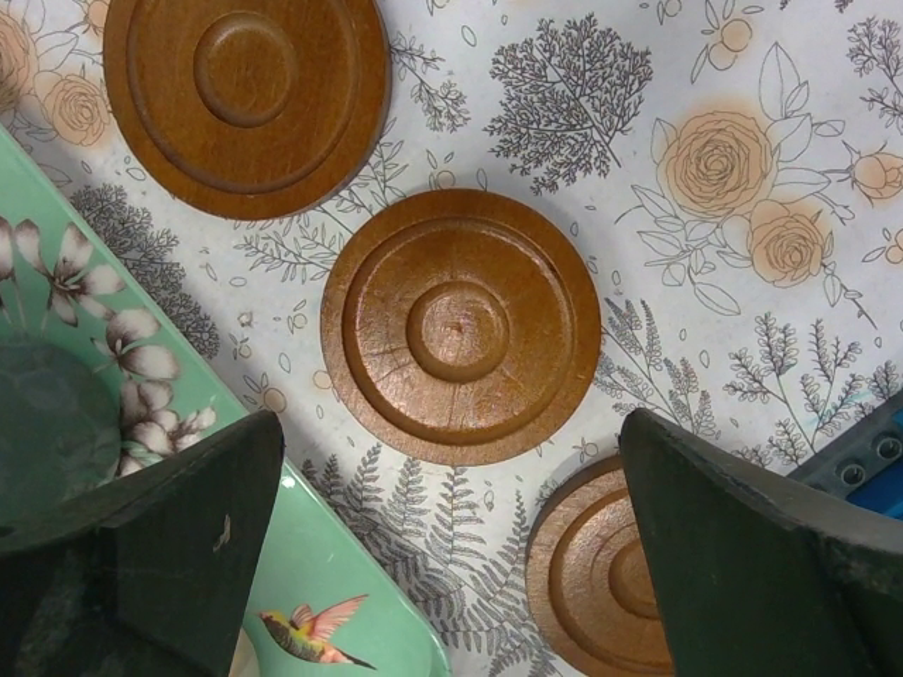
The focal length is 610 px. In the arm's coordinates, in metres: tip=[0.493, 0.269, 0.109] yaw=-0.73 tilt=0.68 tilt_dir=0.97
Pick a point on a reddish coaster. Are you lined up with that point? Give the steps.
Reddish coaster: pixel (459, 327)
Where the gripper would land if it went straight down: (479, 344)
Gap right in the picture ~ -0.008 m
Gap up in the picture ~ 0.006 m
Picture right, in the arm's axes = (cos(yaw), sin(yaw)) = (cos(-0.73), sin(-0.73)) = (0.745, -0.667)
Picture up, in the arm's axes = (-sin(yaw), cos(yaw)) = (0.667, 0.745)
Move = gap right * picture right + gap up * picture up = -0.008 * (0.745, -0.667) + 0.006 * (0.667, 0.745) = (-0.002, 0.010) m
Target = tip + move = (0.493, 0.269) + (-0.002, 0.010) = (0.491, 0.279) m
Distance to move = sqrt((-0.002)**2 + 0.010**2) = 0.010 m
Lined up (within 0.02 m)? 0.010 < 0.02, so yes
